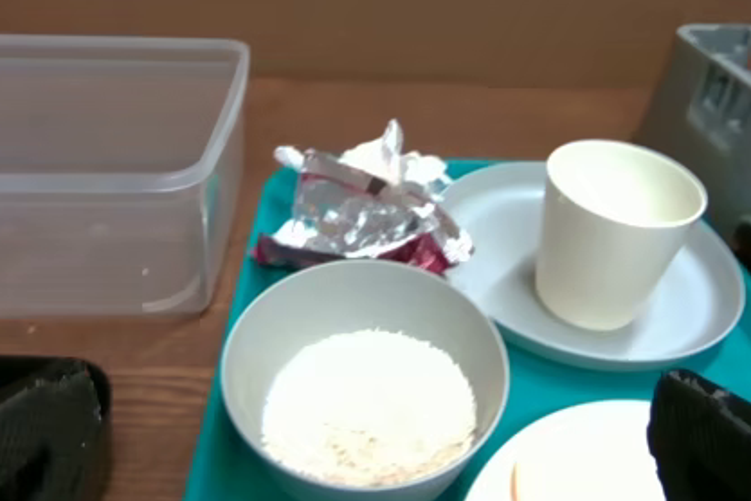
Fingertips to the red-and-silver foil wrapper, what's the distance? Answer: ~24.8 centimetres.
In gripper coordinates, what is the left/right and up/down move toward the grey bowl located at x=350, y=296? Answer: Left 1.2 centimetres / down 11.3 centimetres.
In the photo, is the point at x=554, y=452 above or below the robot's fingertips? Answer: Below.
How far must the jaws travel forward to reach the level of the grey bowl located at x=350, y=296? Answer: ~17.5 centimetres.
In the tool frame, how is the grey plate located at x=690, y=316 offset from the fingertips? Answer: Right 18.2 centimetres / down 14.4 centimetres / forward 19.7 centimetres.
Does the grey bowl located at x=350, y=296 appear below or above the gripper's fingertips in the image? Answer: Above.
